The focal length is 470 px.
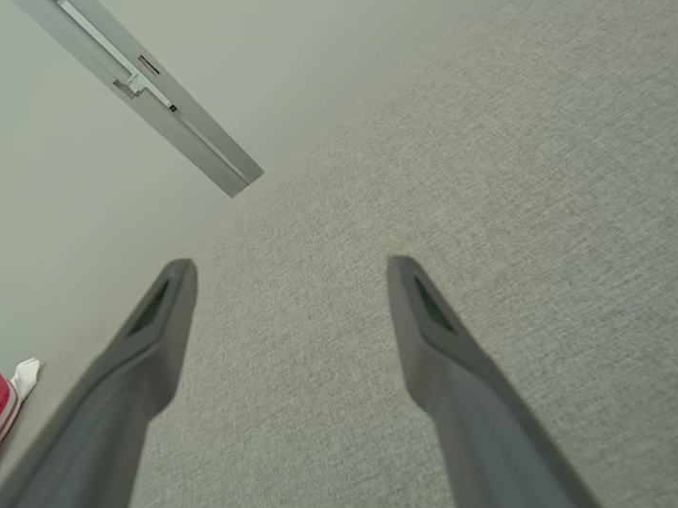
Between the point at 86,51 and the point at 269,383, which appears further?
the point at 86,51

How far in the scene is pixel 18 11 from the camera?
1.876 ft

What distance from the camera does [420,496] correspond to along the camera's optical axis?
188mm

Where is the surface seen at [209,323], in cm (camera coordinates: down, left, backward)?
(5.0, 9.3, -33.4)

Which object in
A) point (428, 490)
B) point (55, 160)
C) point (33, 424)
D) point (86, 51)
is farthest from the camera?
point (55, 160)

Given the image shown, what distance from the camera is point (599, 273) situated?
199 millimetres

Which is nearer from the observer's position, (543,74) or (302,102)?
(543,74)

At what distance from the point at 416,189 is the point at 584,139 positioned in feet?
0.291

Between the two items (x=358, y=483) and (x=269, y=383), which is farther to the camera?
(x=269, y=383)

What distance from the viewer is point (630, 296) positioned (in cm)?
18.8

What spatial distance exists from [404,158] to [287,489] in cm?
20.9

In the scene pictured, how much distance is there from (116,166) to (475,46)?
1.941 feet

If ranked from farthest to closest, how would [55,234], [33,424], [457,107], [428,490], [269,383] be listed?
[55,234], [33,424], [457,107], [269,383], [428,490]

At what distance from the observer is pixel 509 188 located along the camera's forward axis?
0.250 meters

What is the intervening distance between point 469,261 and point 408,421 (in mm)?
80

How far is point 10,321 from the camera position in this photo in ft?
2.864

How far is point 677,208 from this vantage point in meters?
0.197

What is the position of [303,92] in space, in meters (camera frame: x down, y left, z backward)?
(-0.250, 0.054, -0.721)

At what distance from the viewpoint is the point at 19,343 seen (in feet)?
2.988

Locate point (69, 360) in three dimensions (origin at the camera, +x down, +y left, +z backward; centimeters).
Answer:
(11.2, 27.7, -46.0)

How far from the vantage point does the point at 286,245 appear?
337 millimetres

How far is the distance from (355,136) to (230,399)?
0.744 ft

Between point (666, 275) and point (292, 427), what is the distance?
0.556 ft
